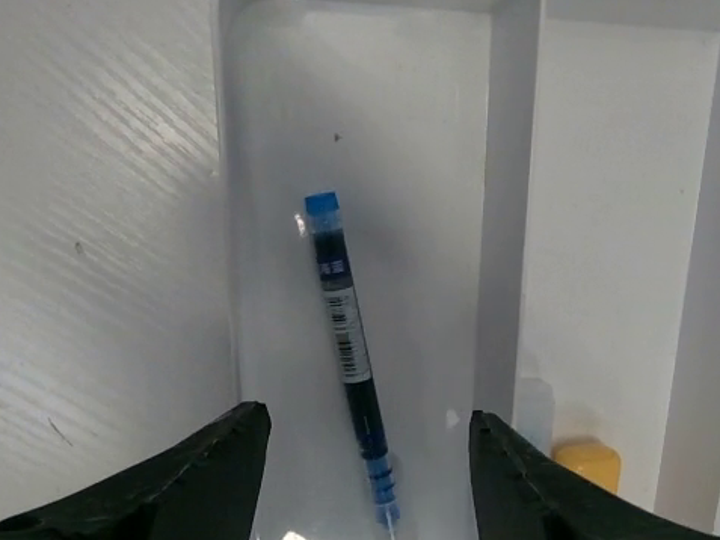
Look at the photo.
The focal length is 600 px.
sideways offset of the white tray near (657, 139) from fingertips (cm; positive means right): +9.5
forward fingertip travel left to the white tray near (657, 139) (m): 0.100
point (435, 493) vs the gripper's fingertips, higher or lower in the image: lower
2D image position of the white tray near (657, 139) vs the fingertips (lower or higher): higher
